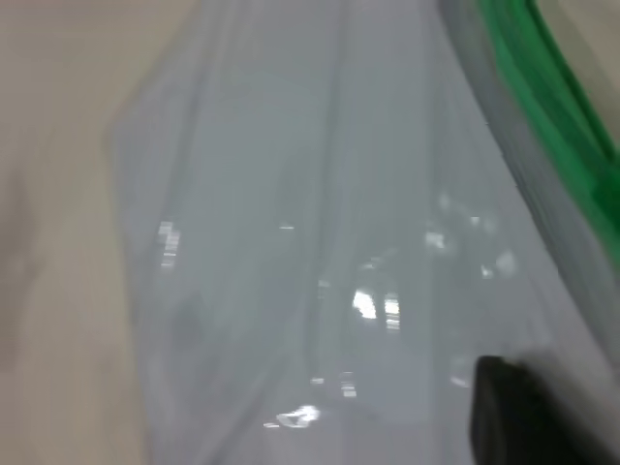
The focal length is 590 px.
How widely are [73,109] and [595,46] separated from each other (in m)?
0.321

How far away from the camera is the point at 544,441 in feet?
0.300

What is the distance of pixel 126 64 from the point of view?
1.110 ft

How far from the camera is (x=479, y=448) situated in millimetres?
117

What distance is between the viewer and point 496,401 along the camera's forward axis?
0.347ft

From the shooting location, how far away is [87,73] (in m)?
0.376

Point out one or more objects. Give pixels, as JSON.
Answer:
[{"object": "green zipper", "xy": [542, 107]}]

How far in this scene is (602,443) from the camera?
11.2 centimetres

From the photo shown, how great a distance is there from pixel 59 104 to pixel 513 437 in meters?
0.383

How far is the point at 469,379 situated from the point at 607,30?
0.320 feet

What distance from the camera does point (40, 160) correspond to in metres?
0.406

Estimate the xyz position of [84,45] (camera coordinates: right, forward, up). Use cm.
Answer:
(-14.3, 38.7, 12.6)

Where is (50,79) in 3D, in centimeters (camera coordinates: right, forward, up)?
(-17.8, 41.8, 11.1)

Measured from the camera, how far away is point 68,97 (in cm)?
39.1

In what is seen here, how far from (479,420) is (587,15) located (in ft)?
0.355
